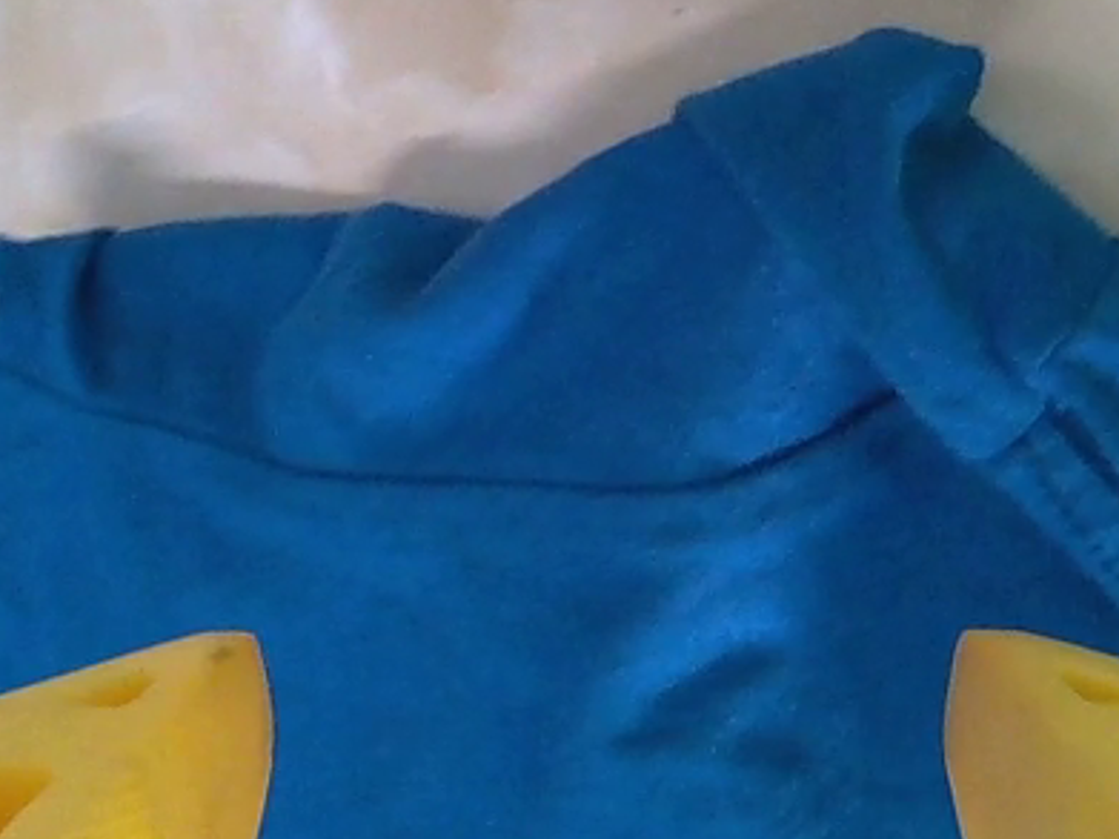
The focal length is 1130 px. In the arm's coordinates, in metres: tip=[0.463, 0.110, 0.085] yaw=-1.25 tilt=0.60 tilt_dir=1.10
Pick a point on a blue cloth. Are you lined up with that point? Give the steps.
Blue cloth: pixel (611, 502)
Where the gripper would land, going straight down: (799, 522)
Offset right in the image ≈ -0.025 m
Offset up in the image ≈ 0.000 m
Image right, in the arm's axes = (cos(yaw), sin(yaw)) = (cos(-1.25), sin(-1.25)) = (0.315, -0.949)
Image up, in the arm's axes = (-sin(yaw), cos(yaw)) = (0.949, 0.315)
Move = offset right * image right + offset up * image up = -0.025 * (0.315, -0.949) + 0.000 * (0.949, 0.315) = (-0.008, 0.024) m
Goal = tip + move = (0.463, 0.110) + (-0.008, 0.024) = (0.455, 0.134) m
Length of the move = sqrt((-0.008)^2 + 0.024^2) = 0.025 m
Lined up (within 0.02 m)? 0.025 >= 0.02, so no
